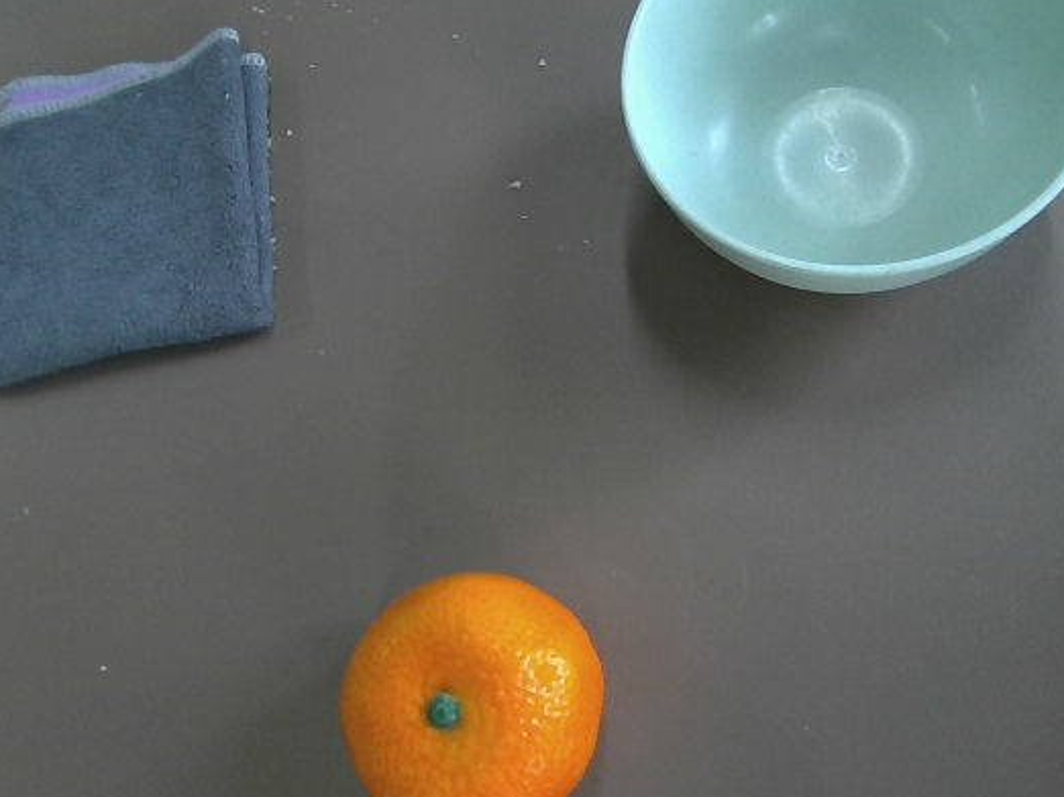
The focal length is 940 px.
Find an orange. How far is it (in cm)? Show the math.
Location: (471, 698)
Opposite edges: (355, 763), (592, 644)
Span in pixels = √((592 − 355)² + (763 − 644)²) = 265 px
True span ≈ 6.9 cm
Depth = focal length × true span / span in pixels = 940 × 6.9 / 265 = 24.5 cm
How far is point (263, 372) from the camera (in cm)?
34.2
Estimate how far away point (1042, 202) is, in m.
0.246
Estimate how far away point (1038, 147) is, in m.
0.269
